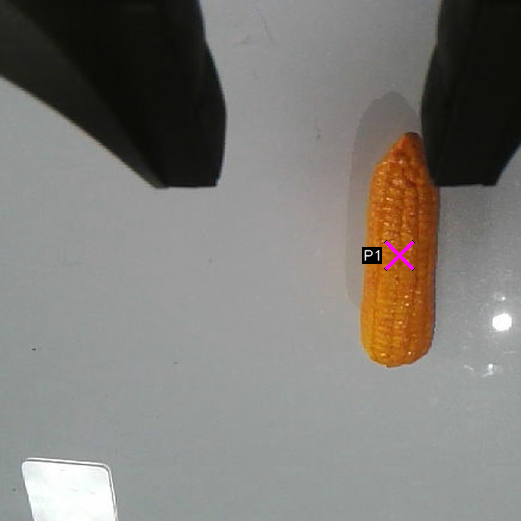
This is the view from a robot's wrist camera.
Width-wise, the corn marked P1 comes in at 1.6 inches.
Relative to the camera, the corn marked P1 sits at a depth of 12.6 inches.
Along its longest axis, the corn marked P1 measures 5.3 inches.
